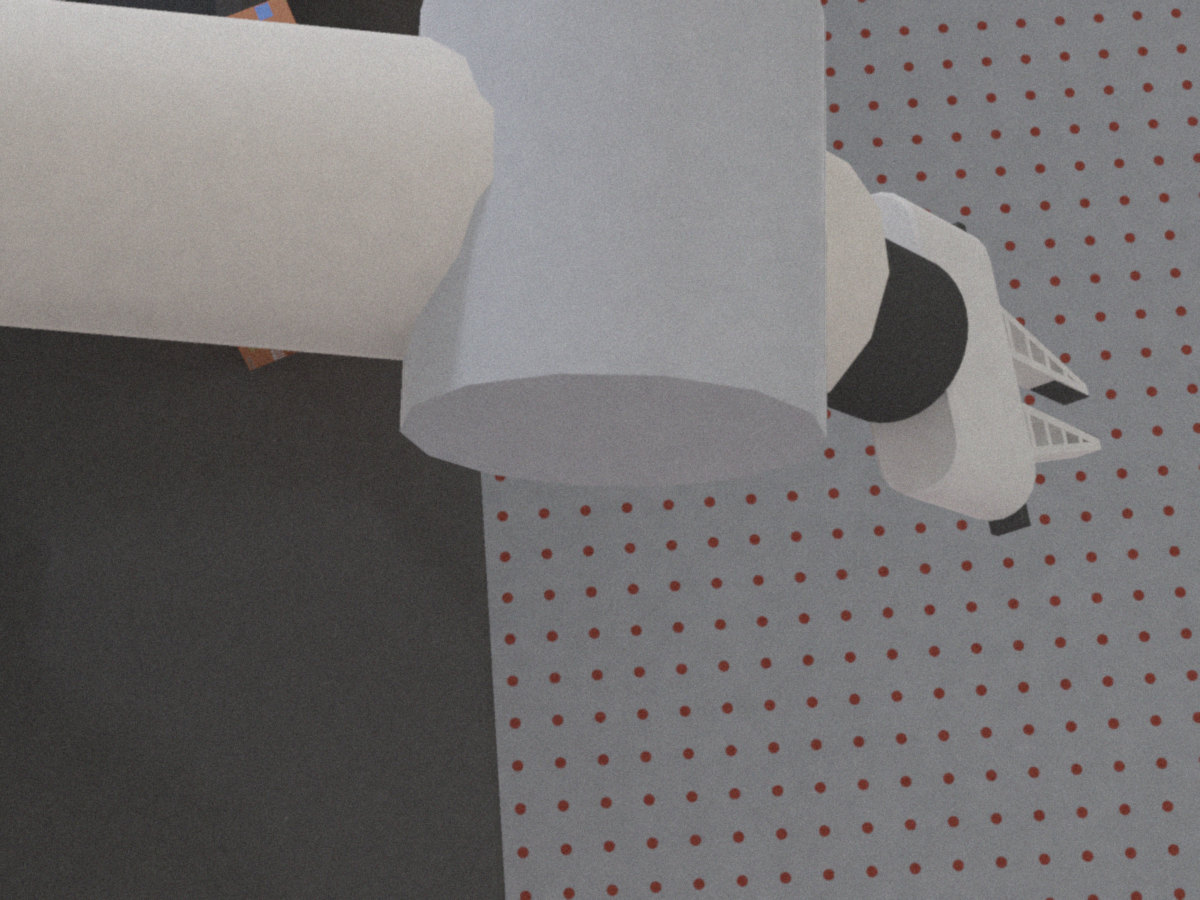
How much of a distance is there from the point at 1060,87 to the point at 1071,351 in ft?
0.831

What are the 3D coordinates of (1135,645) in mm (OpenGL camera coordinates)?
(457, -167, -1845)

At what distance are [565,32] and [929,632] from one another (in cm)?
137.7

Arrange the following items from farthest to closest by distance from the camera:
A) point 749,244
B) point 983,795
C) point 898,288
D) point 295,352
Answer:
point 983,795
point 295,352
point 898,288
point 749,244

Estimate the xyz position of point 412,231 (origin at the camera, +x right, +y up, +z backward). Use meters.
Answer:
(-0.046, 0.053, -0.527)

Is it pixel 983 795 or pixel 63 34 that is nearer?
pixel 63 34

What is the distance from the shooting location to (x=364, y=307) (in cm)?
53.7

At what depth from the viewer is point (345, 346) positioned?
553 mm

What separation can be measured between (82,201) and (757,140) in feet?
0.539

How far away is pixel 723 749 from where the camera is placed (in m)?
1.823

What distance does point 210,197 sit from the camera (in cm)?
52.2

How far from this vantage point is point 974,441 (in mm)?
675

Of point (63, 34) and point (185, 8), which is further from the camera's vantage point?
point (185, 8)

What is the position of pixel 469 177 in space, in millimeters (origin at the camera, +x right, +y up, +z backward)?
(-32, 66, -526)

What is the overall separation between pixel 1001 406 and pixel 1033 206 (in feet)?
4.237

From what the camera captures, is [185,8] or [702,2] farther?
[185,8]

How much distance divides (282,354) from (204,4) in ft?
0.590

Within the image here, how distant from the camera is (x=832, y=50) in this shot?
1988 mm

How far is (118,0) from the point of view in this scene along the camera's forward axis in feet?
3.361

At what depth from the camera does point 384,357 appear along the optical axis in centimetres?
57.0

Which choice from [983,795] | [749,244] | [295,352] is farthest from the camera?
[983,795]

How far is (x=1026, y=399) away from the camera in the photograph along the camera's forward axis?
6.238 ft

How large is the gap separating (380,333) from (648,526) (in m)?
1.333
